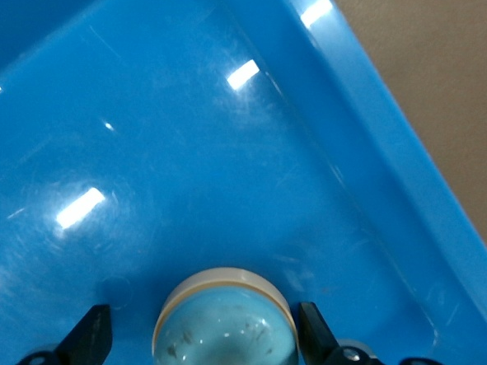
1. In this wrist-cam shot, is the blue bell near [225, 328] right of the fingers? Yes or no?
yes
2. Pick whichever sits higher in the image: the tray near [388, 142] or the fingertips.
The tray near [388, 142] is higher in the image.
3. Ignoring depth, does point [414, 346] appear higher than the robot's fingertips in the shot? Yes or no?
No.
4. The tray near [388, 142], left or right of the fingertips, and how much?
Just about 6.8 cm right.
